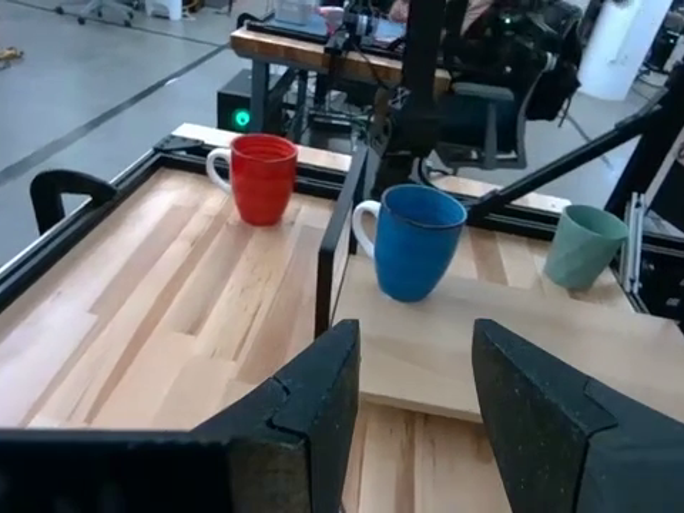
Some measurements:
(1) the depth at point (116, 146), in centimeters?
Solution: Around 269.4 centimeters.
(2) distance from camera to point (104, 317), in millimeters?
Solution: That's 483 millimeters.
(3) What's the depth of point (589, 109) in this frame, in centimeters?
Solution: Approximately 444.6 centimeters.
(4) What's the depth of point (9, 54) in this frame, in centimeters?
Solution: Around 349.8 centimeters.
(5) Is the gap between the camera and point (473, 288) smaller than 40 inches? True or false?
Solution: True.
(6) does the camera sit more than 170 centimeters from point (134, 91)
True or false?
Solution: True.
